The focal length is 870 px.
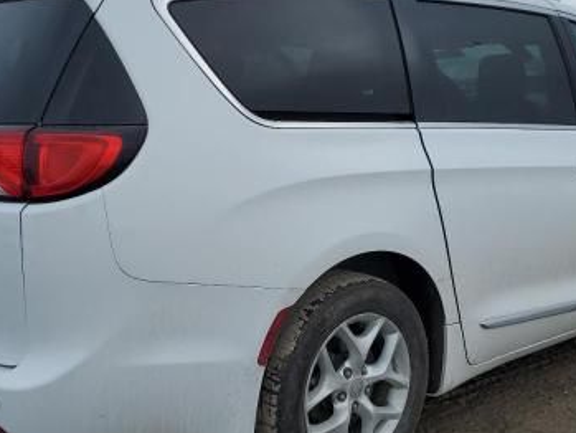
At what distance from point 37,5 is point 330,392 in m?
1.46

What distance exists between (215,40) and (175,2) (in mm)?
153

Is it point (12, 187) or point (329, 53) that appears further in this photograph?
point (329, 53)

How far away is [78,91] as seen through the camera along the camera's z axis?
91.9 inches

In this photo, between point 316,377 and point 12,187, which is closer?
point 12,187

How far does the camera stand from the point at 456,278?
3023 millimetres

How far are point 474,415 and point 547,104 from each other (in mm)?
1314

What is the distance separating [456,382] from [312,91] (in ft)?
3.97

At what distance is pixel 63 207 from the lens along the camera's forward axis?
87.9 inches

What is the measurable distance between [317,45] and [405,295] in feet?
2.89

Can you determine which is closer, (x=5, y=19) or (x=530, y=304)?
(x=5, y=19)

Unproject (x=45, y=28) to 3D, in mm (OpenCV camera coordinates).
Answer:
(-680, -525, 2466)

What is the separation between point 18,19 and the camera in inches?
101

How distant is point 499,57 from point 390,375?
1383 millimetres

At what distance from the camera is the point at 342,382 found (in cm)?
276

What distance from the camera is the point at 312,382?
272 centimetres

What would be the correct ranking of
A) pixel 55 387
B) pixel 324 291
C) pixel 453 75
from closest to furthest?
pixel 55 387 → pixel 324 291 → pixel 453 75

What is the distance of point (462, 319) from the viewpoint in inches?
121

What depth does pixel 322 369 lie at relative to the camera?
2.73 m

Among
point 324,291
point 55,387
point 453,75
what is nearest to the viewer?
point 55,387

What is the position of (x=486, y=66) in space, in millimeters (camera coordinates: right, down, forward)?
(769, -579, 3365)

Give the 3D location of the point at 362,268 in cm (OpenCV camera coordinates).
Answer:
(25, 17, 289)

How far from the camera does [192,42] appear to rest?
2.48m
